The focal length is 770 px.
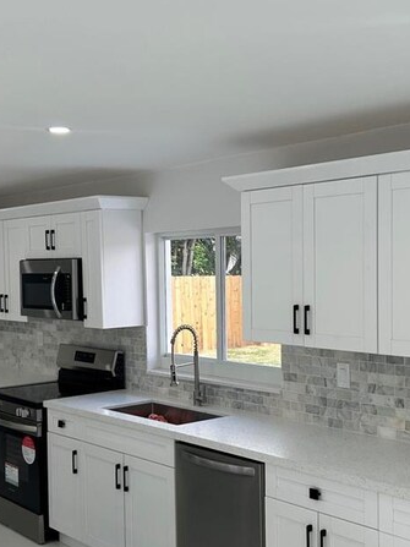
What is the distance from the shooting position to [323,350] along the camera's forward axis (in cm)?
395

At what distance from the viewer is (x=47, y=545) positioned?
16.0ft

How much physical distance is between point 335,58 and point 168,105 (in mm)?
854

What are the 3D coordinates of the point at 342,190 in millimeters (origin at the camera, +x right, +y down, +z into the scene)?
(610, -369, 3430)

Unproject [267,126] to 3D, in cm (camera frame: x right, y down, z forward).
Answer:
(29, -68, 360)

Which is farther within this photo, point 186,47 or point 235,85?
point 235,85

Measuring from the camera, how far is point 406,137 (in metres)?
3.60

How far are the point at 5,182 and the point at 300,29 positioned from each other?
3838 mm

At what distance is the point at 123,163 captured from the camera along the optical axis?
15.3 feet

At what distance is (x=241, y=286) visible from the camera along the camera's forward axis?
13.9 ft

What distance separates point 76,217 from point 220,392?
5.11 ft

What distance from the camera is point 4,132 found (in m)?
3.64

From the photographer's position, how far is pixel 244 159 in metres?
4.41

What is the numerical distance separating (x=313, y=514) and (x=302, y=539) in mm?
136

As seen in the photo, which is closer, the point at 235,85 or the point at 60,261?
the point at 235,85

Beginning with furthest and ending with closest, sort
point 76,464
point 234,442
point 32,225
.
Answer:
point 32,225
point 76,464
point 234,442

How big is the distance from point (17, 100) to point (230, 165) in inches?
68.2

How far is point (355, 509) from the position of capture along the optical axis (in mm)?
3031

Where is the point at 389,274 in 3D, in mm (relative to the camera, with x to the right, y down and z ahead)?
(780, 7, 3240)

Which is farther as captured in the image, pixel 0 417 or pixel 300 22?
pixel 0 417

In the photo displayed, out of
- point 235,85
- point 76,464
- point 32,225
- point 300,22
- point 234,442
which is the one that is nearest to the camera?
point 300,22

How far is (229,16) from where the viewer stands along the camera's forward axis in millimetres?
2060

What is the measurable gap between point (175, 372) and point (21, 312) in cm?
147
